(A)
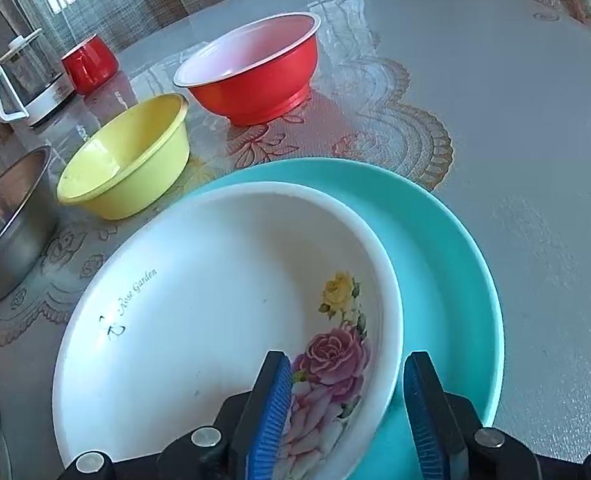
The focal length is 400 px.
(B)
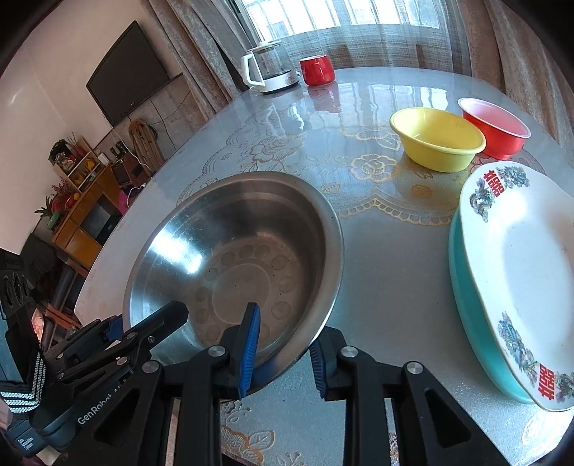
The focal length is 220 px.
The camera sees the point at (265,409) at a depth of 12.0 cm.
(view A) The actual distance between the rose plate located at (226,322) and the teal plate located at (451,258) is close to 9.6 cm.
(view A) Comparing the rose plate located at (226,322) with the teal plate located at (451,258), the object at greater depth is the rose plate.
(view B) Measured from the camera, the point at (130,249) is 29.5 cm away.
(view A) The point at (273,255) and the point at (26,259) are 23.3 cm apart.
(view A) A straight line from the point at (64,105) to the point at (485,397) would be 80.2 cm long.
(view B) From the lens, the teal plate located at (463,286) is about 10.6 cm away.
